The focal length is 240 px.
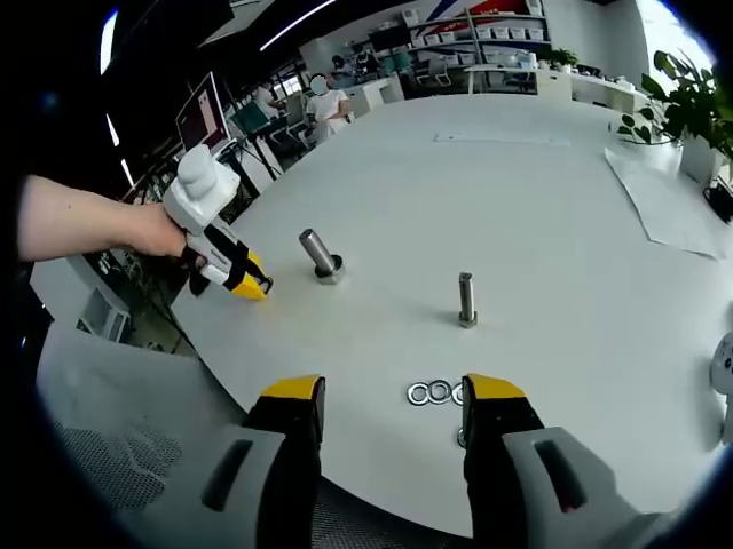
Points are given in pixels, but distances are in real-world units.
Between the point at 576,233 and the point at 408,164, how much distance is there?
0.32m

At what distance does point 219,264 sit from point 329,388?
7.12 inches

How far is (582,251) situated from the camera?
0.19m

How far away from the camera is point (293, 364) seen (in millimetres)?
220

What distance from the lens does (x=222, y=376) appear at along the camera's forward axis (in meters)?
0.23

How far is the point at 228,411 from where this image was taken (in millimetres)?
217

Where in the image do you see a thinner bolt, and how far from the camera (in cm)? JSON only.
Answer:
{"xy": [465, 300], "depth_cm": 17.0}

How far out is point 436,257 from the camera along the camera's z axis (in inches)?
9.98

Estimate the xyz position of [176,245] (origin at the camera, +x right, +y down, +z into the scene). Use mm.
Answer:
(-220, -29, 185)

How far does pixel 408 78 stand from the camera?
352.5cm

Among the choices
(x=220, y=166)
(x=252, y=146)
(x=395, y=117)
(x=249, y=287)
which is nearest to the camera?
(x=220, y=166)

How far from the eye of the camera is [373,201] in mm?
366

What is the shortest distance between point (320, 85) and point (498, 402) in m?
2.74

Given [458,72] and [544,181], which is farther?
[458,72]

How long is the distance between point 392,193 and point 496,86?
4552mm

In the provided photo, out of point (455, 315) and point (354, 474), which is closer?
point (354, 474)

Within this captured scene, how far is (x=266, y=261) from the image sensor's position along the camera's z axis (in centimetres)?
35.9

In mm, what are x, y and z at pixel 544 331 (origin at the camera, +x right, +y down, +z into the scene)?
(133, 49, 165)
